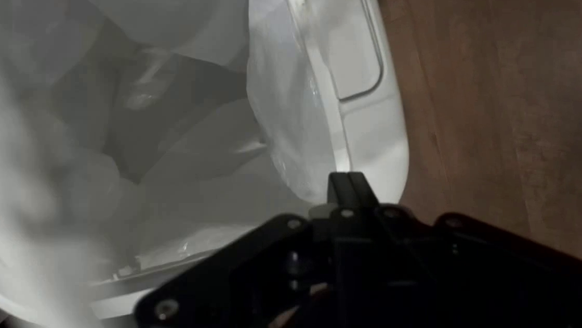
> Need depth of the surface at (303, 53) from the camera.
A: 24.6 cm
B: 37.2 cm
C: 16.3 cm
A
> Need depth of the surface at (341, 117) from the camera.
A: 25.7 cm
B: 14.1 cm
A
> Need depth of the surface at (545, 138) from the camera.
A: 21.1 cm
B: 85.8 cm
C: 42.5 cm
B
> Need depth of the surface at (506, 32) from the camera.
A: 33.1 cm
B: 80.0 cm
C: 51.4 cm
B
